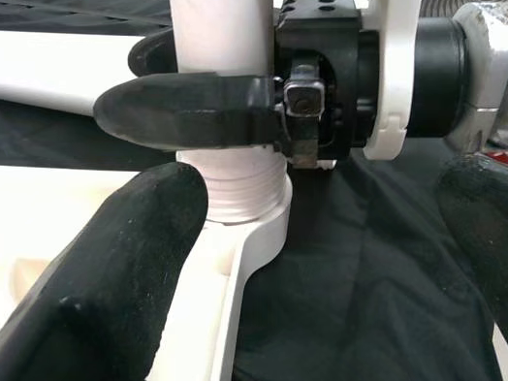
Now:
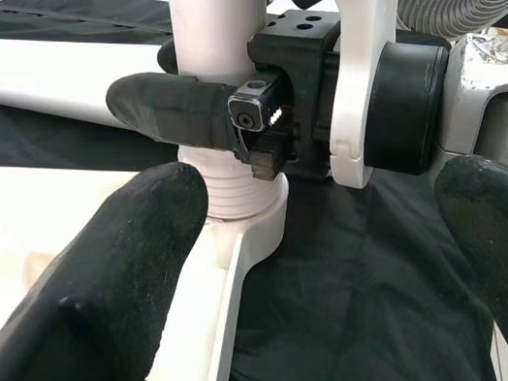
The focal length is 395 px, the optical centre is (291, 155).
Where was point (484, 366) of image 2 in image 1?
[487, 359]
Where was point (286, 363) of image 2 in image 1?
[288, 358]
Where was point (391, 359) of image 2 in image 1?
[394, 353]
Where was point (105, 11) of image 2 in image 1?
[97, 3]
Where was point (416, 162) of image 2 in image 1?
moved
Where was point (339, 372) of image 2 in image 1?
[343, 367]
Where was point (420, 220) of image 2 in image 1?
[420, 213]
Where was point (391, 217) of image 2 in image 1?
[391, 211]
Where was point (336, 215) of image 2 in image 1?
[336, 209]
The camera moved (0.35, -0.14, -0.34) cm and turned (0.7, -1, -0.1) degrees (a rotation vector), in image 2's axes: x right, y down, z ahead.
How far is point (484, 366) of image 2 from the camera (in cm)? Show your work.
In image 1: (487, 359)
Lens distortion: small
With the camera's turn undone = (487, 359) rotated by (-0.7, 1, 0.1) degrees = (497, 367)
Parallax in x = 497 − 484 = 13 px
Pixels from centre = 497 − 291 = 206 px
Depth = (focal length × move right − pixels from centre × move ahead) ÷ parallax = (395 × 0.35 − 206 × (-0.34)) ÷ 13 = (138.25 − (-70.04)) ÷ 13 = 208.29 ÷ 13 = 16.0 cm
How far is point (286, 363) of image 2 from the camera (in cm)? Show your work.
In image 1: (288, 358)
Lens distortion: small
With the camera's turn undone = (288, 358) rotated by (-0.7, 1, 0.1) degrees = (295, 364)
Parallax in x = 295 − 286 = 9 px, too small to triangulate
Depth by eye ≈ 15.9 cm
